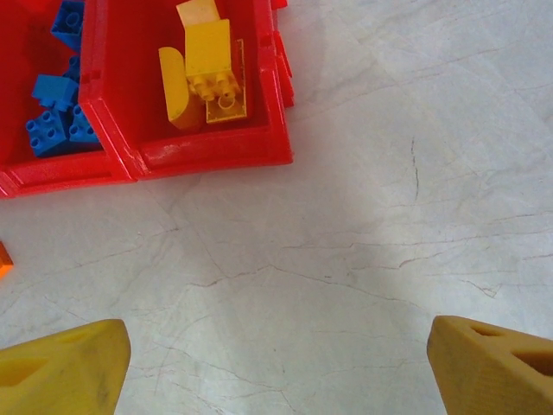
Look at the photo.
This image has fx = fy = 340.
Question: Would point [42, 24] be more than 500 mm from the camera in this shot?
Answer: no

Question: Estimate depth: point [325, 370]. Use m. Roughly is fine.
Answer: Seen from the camera, point [325, 370] lies at a depth of 0.23 m.

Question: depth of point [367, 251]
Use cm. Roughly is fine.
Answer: Looking through the camera, point [367, 251] is about 24 cm away.

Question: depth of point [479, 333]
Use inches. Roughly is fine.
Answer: From where the picture was taken, point [479, 333] is about 3 in away.

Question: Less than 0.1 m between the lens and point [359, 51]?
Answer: no

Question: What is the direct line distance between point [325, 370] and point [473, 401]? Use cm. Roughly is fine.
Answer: The actual distance between point [325, 370] and point [473, 401] is close to 17 cm.

